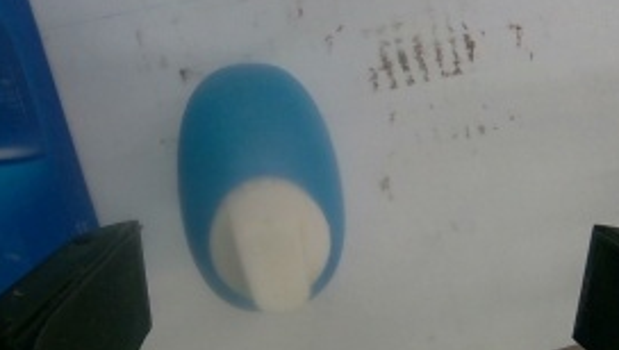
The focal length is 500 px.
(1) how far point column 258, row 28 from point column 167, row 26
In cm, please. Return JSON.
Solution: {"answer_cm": 5.3}
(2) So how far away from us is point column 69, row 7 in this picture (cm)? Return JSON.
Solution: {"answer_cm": 28.8}
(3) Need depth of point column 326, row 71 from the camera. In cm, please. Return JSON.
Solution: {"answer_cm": 31.4}
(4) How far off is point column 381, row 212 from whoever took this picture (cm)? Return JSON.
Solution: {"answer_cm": 33.5}
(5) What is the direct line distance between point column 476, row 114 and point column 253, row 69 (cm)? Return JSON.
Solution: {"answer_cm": 15.0}
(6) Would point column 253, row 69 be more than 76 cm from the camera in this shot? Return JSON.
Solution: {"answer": false}
